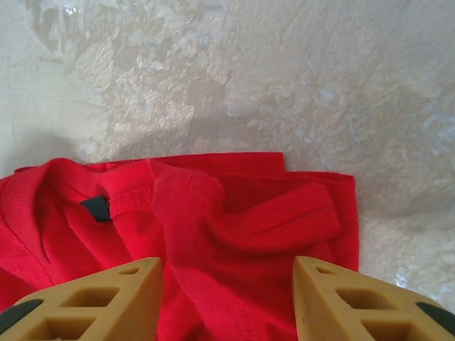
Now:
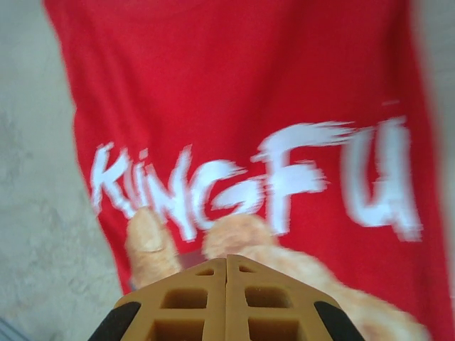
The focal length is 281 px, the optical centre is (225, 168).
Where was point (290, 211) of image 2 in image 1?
out of view
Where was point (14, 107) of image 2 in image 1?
out of view
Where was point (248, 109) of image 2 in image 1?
out of view
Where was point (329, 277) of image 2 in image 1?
out of view
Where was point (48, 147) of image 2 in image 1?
out of view
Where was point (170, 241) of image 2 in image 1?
out of view
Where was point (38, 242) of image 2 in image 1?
out of view
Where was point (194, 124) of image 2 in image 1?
out of view
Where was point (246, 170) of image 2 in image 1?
out of view
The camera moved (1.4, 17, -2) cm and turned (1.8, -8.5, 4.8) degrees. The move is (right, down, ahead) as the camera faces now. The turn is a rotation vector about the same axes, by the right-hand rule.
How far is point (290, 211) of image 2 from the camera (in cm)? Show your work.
Same point in image 1: out of view, so can't triangulate
Depth: about 15.0 cm
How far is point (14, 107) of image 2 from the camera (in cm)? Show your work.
Same point in image 1: out of view, so can't triangulate
Depth: about 36.0 cm
